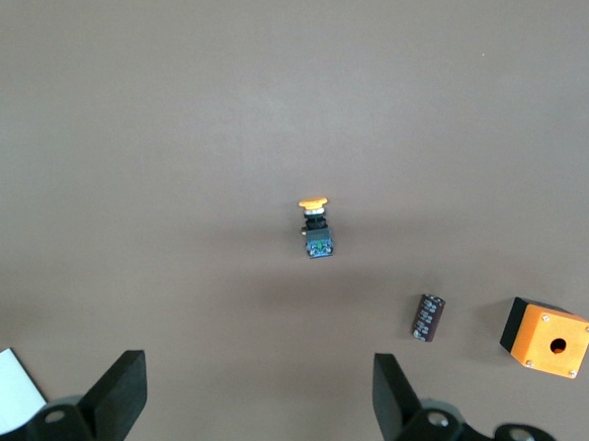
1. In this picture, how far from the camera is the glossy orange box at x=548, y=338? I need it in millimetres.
505
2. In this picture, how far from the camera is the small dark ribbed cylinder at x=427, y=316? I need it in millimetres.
545
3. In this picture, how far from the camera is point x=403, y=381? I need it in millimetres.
124
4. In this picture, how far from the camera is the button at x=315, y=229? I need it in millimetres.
532
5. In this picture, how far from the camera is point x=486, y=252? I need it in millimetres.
555
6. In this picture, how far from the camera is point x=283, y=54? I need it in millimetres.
527
